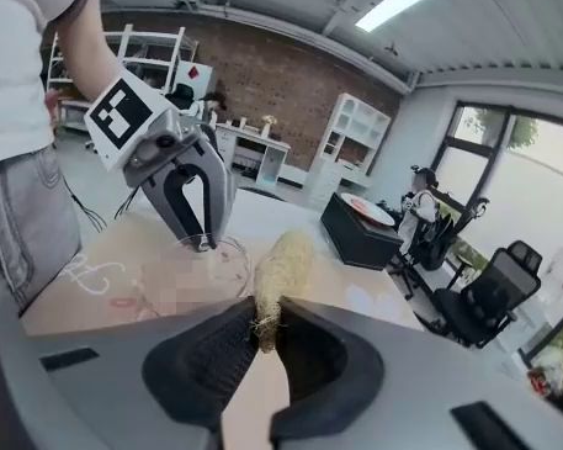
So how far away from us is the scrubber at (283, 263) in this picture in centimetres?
~12.5 cm

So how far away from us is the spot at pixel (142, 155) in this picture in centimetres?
~15.2 cm

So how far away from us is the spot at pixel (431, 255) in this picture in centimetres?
~152.0 cm

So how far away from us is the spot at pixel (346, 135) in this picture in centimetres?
~284.5 cm

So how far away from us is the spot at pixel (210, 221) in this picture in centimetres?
~18.3 cm

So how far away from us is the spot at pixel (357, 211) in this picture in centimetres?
~43.0 cm

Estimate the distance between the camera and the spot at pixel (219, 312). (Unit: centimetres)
~8.7 cm

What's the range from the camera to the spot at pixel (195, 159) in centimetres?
~17.2 cm

